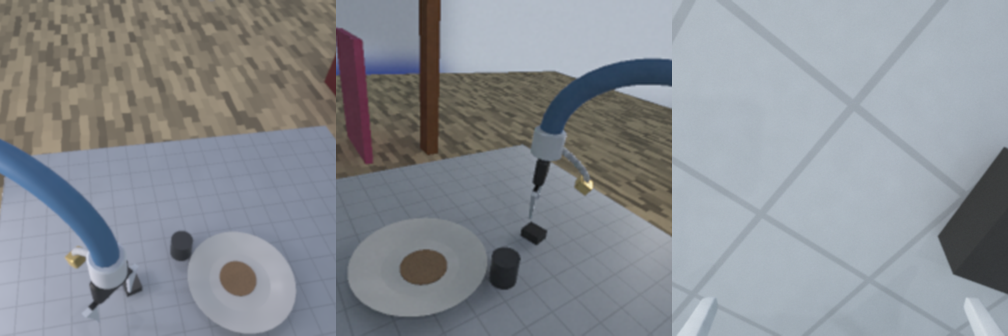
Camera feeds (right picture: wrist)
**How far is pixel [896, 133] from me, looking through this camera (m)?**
About 0.116m.

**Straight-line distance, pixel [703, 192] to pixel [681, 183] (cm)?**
About 0.8cm.

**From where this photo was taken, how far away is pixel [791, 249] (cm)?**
About 14.1cm.

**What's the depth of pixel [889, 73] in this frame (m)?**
About 0.107m.

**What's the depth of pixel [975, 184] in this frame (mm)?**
About 125mm.

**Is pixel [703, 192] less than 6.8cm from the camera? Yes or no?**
No.

